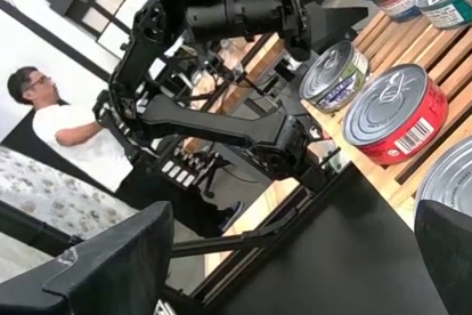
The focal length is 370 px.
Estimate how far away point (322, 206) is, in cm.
65.1
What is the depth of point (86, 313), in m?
0.06
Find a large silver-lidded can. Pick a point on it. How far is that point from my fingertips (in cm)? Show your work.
Where the fingertips would meet: pixel (303, 221), depth: about 10.9 cm
Large silver-lidded can: pixel (334, 79), depth: about 41.8 cm
Ahead = object depth - fingertip depth = 41.8 - 10.9 = 30.9 cm
Right of the fingertips: about 6.5 cm
Down from the fingertips: about -10.7 cm
Total distance = sqrt(ahead^2 + right^2 + down^2) = sqrt(30.9^2 + 6.5^2 + (-10.7)^2) = 33.3 cm
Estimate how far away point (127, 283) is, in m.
0.08
